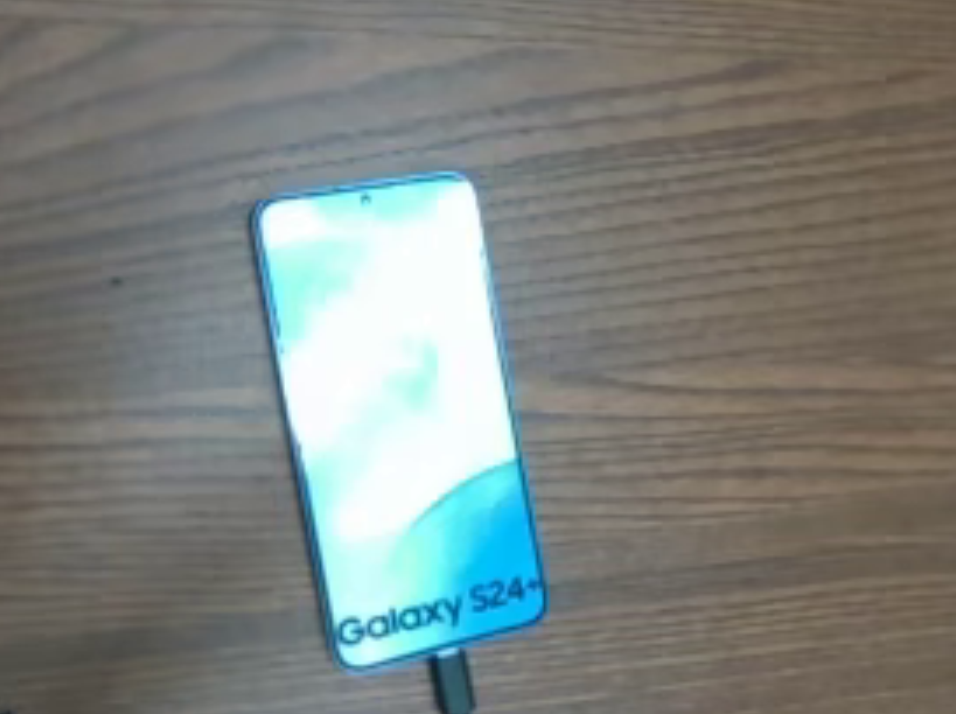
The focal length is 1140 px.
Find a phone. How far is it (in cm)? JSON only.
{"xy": [376, 250], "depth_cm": 38.0}
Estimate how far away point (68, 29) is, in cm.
36.2
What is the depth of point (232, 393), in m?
0.370
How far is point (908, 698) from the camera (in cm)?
44.9
